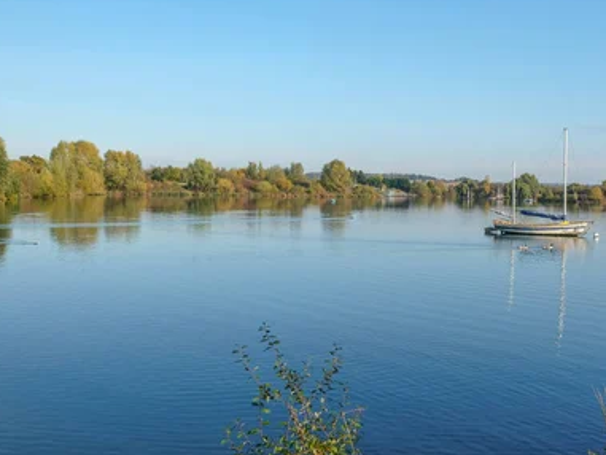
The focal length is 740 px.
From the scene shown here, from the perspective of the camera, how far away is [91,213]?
7972 cm

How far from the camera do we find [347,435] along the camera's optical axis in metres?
7.62

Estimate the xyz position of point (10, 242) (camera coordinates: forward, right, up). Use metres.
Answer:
(46.09, -18.04, -0.94)

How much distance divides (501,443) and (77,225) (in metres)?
54.1

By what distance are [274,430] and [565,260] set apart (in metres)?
33.4

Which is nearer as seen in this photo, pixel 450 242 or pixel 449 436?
pixel 449 436

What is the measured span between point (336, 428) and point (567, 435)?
22.1 ft

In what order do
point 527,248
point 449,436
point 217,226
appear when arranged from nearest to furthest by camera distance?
point 449,436 < point 527,248 < point 217,226

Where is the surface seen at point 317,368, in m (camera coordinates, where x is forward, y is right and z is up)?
(16.93, 0.33, -3.21)

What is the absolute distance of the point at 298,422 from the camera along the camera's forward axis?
737 centimetres

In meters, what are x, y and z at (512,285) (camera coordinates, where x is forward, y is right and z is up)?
(31.85, 9.04, -2.50)

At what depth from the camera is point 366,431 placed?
42.7 feet

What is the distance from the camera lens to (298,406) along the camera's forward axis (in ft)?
42.6

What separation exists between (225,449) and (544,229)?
167 ft

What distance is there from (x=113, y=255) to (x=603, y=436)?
31.7 m

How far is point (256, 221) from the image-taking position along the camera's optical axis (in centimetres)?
7390

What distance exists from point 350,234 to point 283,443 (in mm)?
52669

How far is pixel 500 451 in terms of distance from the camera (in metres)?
12.3

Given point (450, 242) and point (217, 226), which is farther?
point (217, 226)

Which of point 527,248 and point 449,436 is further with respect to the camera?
point 527,248

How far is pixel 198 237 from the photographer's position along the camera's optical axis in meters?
53.1

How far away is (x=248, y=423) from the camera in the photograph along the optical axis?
43.6 feet

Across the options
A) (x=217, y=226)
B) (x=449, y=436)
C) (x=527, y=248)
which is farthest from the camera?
(x=217, y=226)
